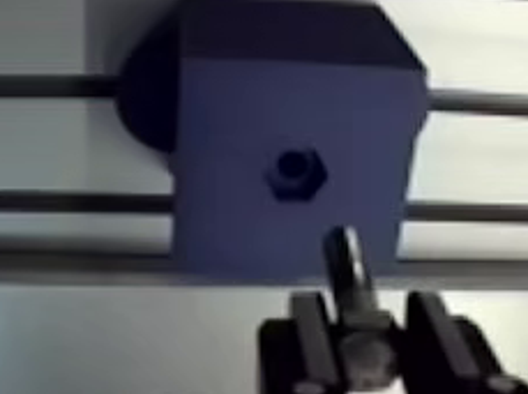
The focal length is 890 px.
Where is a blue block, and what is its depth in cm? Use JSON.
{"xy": [270, 86], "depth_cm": 26.0}
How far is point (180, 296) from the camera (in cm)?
36.9
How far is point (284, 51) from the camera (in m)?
0.27
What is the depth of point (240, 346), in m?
0.39
